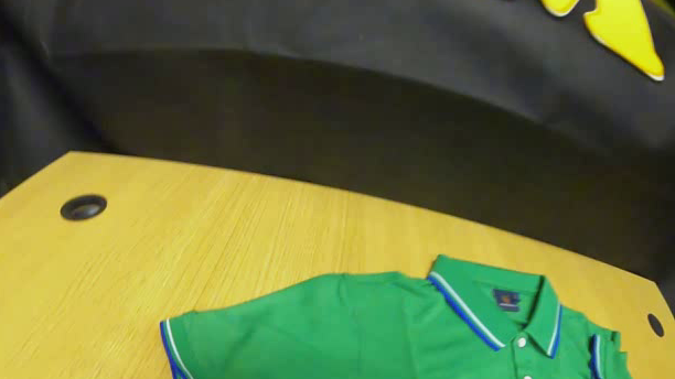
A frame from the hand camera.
- Is the point at <268, 134> less than 0.22 metres away from where the picture was taken?
Options: Yes | No
- No
- Which is closer to the camera if you compare the light wooden table at pixel <18, 328> and the point at <43, 230>?
Options: the point at <43, 230> | the light wooden table at pixel <18, 328>
- the light wooden table at pixel <18, 328>
- How far is the point at <43, 230> away from the light wooden table at pixel <18, 328>?
Options: 0.14 metres | 0.07 metres
- 0.14 metres
